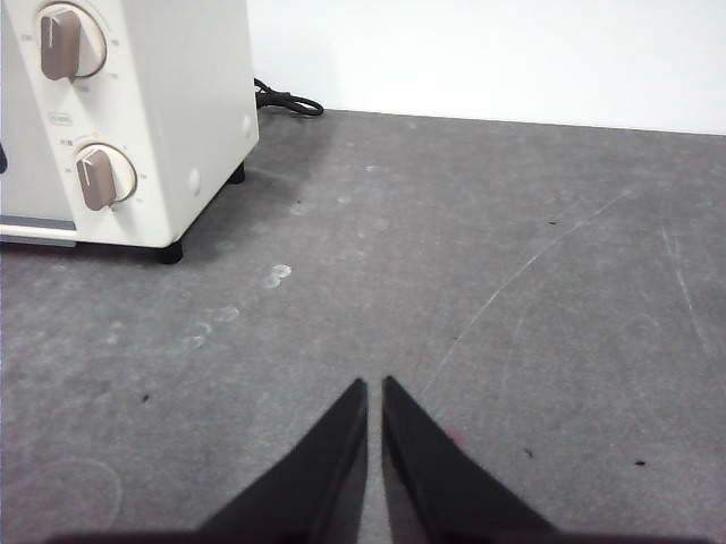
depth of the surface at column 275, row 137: 59 centimetres
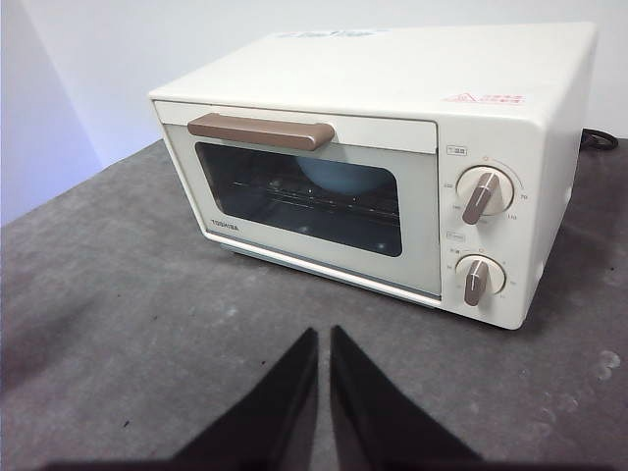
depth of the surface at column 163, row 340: 44 centimetres
